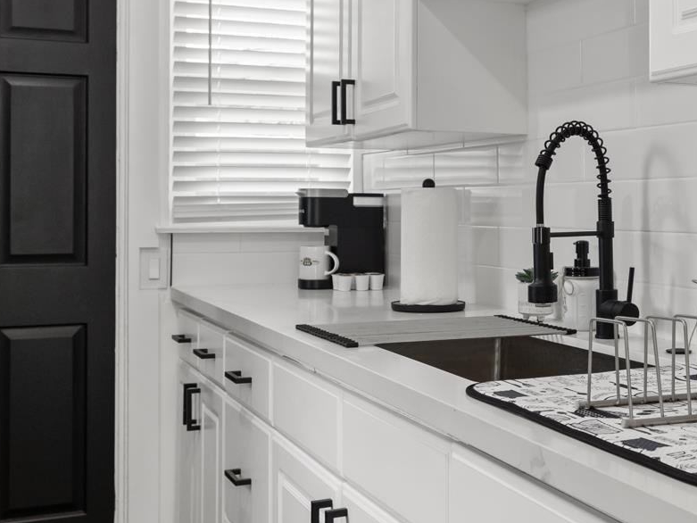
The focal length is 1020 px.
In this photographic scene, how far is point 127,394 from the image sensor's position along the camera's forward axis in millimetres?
3419

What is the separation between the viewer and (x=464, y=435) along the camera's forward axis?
4.30ft

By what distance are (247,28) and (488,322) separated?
160cm

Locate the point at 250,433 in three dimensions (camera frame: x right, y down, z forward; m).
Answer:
(-0.22, 0.40, 2.47)

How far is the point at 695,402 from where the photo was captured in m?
1.28

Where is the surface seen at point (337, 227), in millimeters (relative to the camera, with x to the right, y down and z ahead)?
(-27, -107, 3202)

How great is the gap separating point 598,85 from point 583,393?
990 mm

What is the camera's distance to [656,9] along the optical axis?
4.70 feet

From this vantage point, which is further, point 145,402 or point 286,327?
point 145,402

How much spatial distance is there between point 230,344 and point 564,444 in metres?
1.65

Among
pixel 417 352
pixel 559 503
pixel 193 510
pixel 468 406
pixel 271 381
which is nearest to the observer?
pixel 559 503

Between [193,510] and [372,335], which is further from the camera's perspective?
[193,510]

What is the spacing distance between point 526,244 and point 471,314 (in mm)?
220

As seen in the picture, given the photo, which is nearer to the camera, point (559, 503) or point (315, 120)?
point (559, 503)

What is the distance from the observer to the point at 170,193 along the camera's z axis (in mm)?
3389

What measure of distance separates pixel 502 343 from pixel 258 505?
72 centimetres

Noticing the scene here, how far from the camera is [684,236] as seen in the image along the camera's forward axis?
1.89m

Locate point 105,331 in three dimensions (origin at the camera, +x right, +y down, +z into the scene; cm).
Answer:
(-76, 22, 342)

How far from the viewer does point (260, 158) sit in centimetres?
349

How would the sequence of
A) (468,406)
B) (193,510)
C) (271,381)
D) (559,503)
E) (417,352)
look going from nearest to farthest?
1. (559,503)
2. (468,406)
3. (417,352)
4. (271,381)
5. (193,510)

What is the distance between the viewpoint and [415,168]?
3.15 metres

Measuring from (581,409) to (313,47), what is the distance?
2024 mm

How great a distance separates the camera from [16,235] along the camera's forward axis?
3333 millimetres
